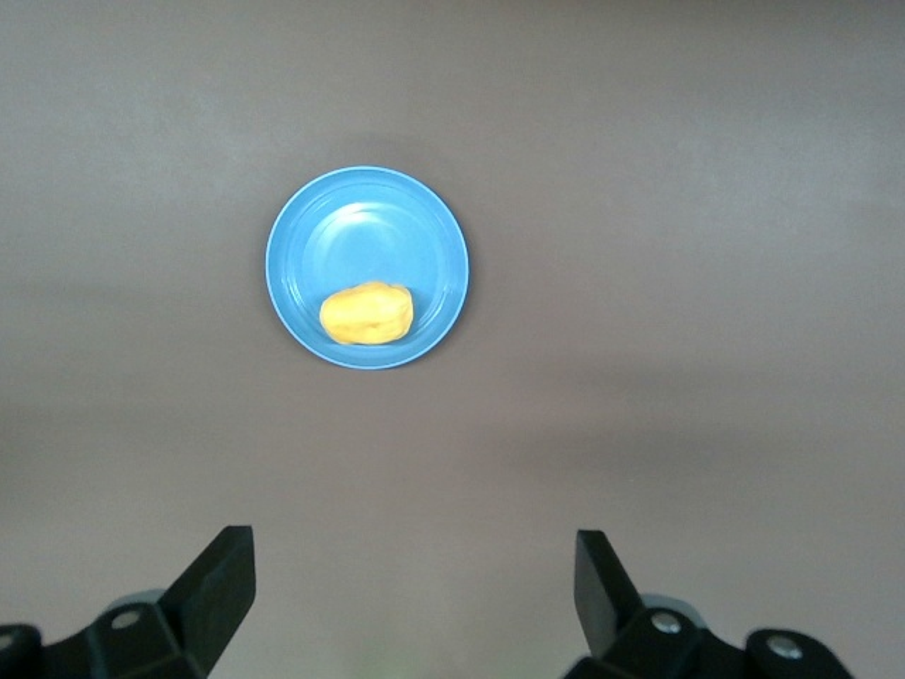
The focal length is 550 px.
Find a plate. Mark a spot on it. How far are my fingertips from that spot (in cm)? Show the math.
Where the fingertips would meet: pixel (420, 540), depth ≈ 16.4 cm
Plate: pixel (359, 225), depth ≈ 54.6 cm
Ahead = object depth - fingertip depth = 54.6 - 16.4 = 38.2 cm
Right of the fingertips ≈ -8.5 cm
Down from the fingertips ≈ -17.6 cm
Straight-line distance = √(ahead² + right² + down²) = √(38.2² + (-8.5)² + (-17.6)²) = 42.9 cm
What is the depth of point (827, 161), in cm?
55.8
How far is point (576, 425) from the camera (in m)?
0.596
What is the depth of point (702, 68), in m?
0.537
